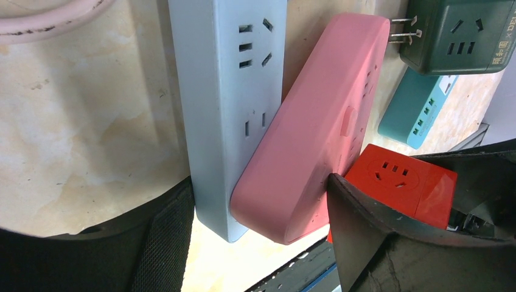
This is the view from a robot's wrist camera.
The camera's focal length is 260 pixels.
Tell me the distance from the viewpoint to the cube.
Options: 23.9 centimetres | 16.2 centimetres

16.2 centimetres

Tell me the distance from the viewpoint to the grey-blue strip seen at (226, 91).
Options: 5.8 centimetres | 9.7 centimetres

9.7 centimetres

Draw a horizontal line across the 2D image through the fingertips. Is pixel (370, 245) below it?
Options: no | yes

yes

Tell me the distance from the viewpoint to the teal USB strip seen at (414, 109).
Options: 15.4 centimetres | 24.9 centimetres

24.9 centimetres

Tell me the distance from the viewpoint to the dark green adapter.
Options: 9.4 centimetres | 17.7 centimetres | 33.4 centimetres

17.7 centimetres

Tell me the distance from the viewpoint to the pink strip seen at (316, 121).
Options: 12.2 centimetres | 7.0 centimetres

12.2 centimetres

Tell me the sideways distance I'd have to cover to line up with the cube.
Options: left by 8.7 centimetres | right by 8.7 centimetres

right by 8.7 centimetres

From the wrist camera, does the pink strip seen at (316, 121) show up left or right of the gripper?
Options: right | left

right

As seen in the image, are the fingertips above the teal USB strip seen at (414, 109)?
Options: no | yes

no

